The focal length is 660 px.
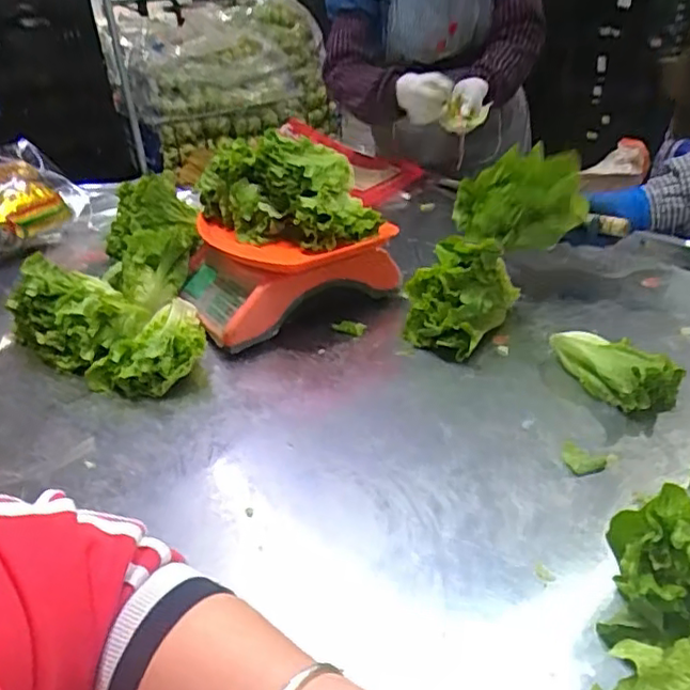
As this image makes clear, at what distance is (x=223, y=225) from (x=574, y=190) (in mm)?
530

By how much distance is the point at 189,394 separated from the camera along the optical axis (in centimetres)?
86.8

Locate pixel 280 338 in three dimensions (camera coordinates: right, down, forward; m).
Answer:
(-0.093, -0.010, 0.947)

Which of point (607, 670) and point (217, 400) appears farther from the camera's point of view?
point (217, 400)

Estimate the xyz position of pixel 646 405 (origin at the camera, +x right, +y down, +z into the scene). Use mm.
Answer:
(332, 66, 726)

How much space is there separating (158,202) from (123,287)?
0.20m

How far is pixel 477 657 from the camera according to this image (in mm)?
527

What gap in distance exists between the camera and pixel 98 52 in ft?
6.98

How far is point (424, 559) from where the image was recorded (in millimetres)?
579

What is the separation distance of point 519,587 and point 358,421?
0.954 feet

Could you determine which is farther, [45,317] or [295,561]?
[45,317]

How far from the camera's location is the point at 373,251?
96.6cm

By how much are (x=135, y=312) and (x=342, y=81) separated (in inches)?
31.13

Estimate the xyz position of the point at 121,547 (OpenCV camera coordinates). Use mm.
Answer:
(-108, 98, 319)

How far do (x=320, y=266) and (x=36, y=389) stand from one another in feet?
1.35

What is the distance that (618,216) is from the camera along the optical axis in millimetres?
1034

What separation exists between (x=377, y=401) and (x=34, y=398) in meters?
0.45

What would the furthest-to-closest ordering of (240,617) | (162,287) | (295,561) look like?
(162,287) > (295,561) > (240,617)

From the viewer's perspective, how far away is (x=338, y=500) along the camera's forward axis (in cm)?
66.0

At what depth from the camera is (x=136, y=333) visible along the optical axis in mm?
901

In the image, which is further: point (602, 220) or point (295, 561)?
point (602, 220)

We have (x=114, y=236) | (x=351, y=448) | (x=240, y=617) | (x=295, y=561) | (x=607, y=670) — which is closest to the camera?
(x=240, y=617)

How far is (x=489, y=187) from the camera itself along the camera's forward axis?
3.264ft
